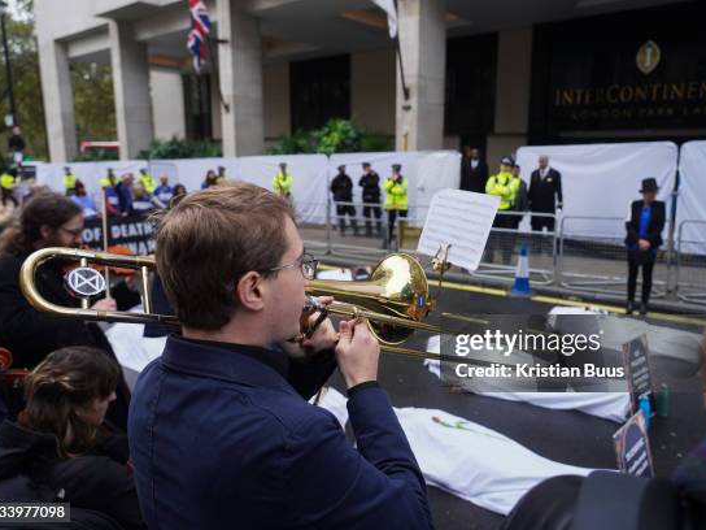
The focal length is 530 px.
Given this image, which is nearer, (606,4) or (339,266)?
(339,266)

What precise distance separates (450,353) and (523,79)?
19855mm

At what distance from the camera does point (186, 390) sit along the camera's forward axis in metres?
1.10

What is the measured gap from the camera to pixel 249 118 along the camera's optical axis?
19590mm

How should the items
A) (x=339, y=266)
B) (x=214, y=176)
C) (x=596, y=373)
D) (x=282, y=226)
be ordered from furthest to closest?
(x=214, y=176)
(x=339, y=266)
(x=596, y=373)
(x=282, y=226)

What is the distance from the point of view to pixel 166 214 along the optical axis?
1.21m

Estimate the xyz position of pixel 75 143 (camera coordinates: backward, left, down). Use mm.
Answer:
(-27782, 14288, -6265)

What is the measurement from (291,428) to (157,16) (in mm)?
25244

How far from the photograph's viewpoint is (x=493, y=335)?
1672 millimetres

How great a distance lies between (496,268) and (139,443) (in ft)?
24.8

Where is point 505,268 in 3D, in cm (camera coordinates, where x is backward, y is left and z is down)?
(-814, -237, 5)

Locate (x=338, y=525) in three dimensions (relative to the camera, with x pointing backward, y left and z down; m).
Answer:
(-1.01, 0.03, 0.50)

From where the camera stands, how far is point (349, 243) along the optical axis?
36.3 feet

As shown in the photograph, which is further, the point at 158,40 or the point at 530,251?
the point at 158,40

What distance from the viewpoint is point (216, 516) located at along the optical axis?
103 cm

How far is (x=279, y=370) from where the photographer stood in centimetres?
122

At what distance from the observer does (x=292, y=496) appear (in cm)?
99

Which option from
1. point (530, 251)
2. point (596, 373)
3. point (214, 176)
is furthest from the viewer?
point (214, 176)

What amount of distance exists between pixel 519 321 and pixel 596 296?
6478 mm

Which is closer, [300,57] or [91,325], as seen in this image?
[91,325]

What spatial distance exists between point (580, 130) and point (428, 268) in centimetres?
1787

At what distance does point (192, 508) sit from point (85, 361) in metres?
1.20

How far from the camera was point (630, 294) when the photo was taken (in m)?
6.92
